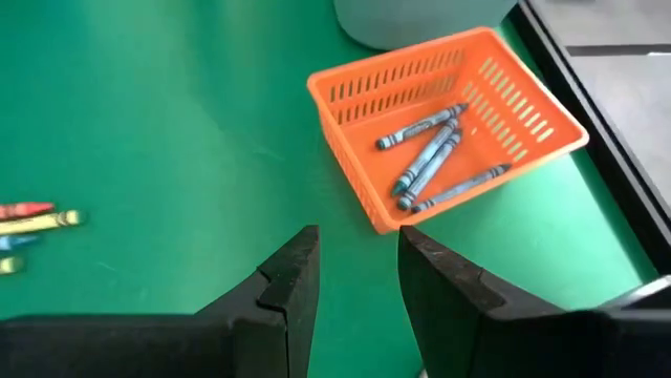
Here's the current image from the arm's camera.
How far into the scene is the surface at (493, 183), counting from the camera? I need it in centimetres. Close to 19.2 centimetres.
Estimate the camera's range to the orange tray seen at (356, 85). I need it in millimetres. It's 235 millimetres away.
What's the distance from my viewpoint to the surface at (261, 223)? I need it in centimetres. It's 23.0 centimetres away.
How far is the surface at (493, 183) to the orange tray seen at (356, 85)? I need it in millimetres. I get 109 millimetres.
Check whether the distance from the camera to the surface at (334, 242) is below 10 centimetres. No
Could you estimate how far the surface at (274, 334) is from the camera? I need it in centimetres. 4.8 centimetres from the camera.
